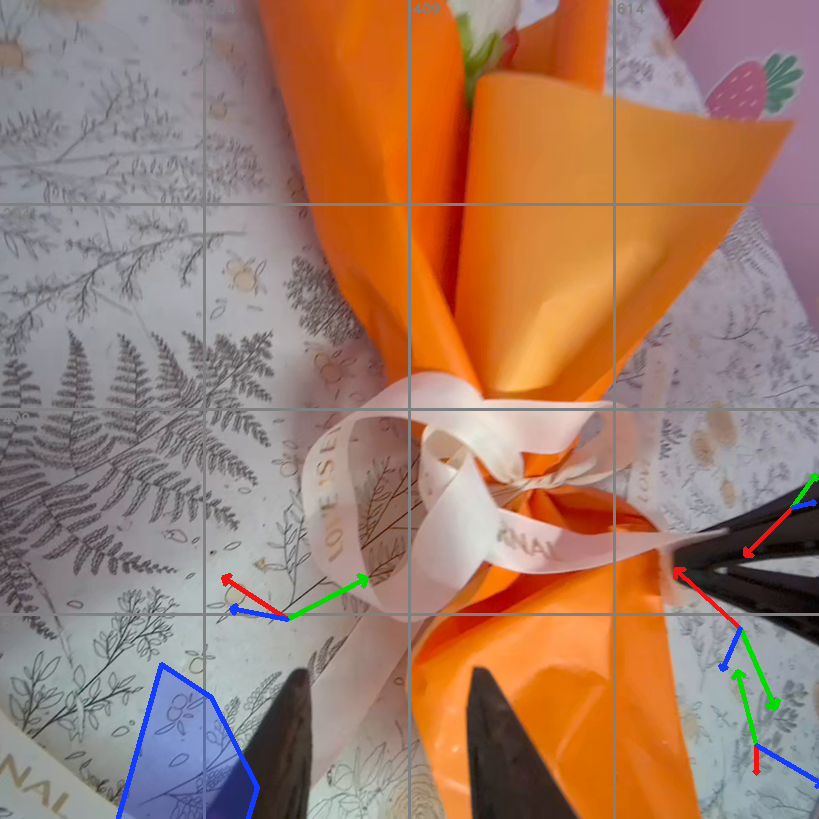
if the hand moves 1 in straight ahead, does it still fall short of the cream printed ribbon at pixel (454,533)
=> Yes
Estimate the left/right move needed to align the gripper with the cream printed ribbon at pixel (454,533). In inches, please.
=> Right: 0.9 in
